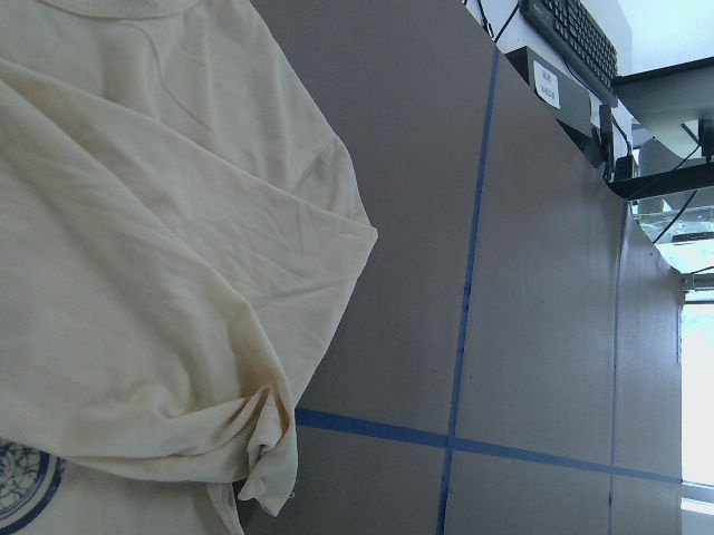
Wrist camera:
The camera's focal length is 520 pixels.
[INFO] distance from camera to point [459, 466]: 43.2 centimeters.
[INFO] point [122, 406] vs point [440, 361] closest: Point [122, 406].
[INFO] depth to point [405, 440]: 38.4 centimeters.
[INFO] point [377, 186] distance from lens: 38.4 centimeters.
